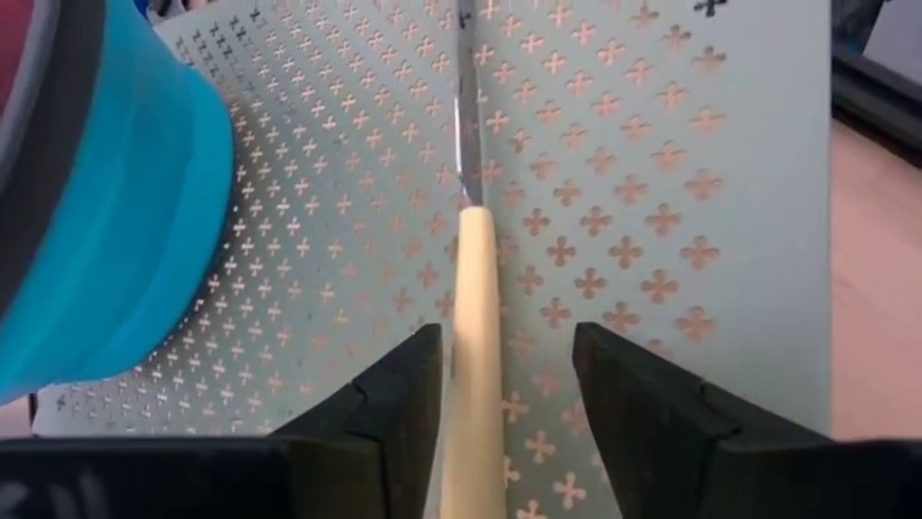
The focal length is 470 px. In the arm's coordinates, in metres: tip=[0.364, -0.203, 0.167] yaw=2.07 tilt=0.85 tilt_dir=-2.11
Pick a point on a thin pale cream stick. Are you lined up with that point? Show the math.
Thin pale cream stick: pixel (476, 332)
Going straight down, the gripper lands at: (530, 349)
Offset right in the picture ≈ -0.010 m
Offset up in the picture ≈ 0.003 m
Picture right, in the arm's axes = (cos(yaw), sin(yaw)) = (cos(2.07), sin(2.07)) = (-0.479, 0.878)
Picture up, in the arm's axes = (-sin(yaw), cos(yaw)) = (-0.878, -0.479)
Move = offset right · picture right + offset up · picture up = -0.010 · (-0.479, 0.878) + 0.003 · (-0.878, -0.479) = (0.002, -0.010) m
New position = tip + move = (0.364, -0.203) + (0.002, -0.010) = (0.366, -0.213) m
Length of the move = √(0.002² + (-0.010)²) = 0.010 m
Lined up (within 0.02 m)? 0.010 < 0.02, so yes
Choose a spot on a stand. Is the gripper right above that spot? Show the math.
Stand: pixel (663, 216)
Going straight down, the gripper lands at: (530, 349)
Offset right in the picture ≈ 0.036 m
Offset up in the picture ≈ 0.028 m
Picture right, in the arm's axes = (cos(yaw), sin(yaw)) = (cos(2.07), sin(2.07)) = (-0.479, 0.878)
Picture up, in the arm's axes = (-sin(yaw), cos(yaw)) = (-0.878, -0.479)
Move = offset right · picture right + offset up · picture up = 0.036 · (-0.479, 0.878) + 0.028 · (-0.878, -0.479) = (-0.042, 0.018) m
New position = tip + move = (0.364, -0.203) + (-0.042, 0.018) = (0.322, -0.185) m
Length of the move = √((-0.042)² + 0.018²) = 0.046 m
Lined up (within 0.02 m)? 0.046 ≥ 0.02, so no
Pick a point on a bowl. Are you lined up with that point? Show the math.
Bowl: pixel (100, 216)
Going straight down, the gripper lands at: (530, 349)
Offset right in the picture ≈ -0.101 m
Offset up in the picture ≈ 0.036 m
Picture right, in the arm's axes = (cos(yaw), sin(yaw)) = (cos(2.07), sin(2.07)) = (-0.479, 0.878)
Picture up, in the arm's axes = (-sin(yaw), cos(yaw)) = (-0.878, -0.479)
Move = offset right · picture right + offset up · picture up = -0.101 · (-0.479, 0.878) + 0.036 · (-0.878, -0.479) = (0.017, -0.106) m
New position = tip + move = (0.364, -0.203) + (0.017, -0.106) = (0.381, -0.309) m
Length of the move = √(0.017² + (-0.106)²) = 0.107 m
Lined up (within 0.02 m)? 0.107 ≥ 0.02, so no
